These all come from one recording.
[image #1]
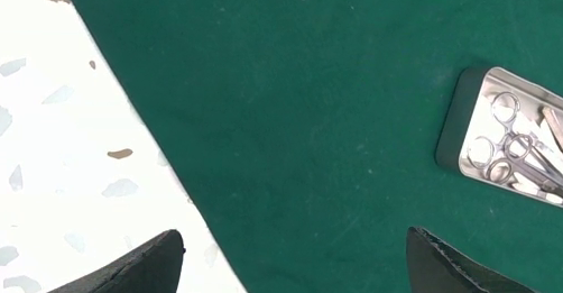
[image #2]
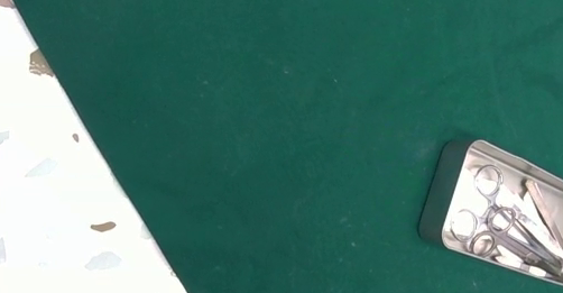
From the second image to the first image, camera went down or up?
down
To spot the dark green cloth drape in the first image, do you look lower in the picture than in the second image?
no
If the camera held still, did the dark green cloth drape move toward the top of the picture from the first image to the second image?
no
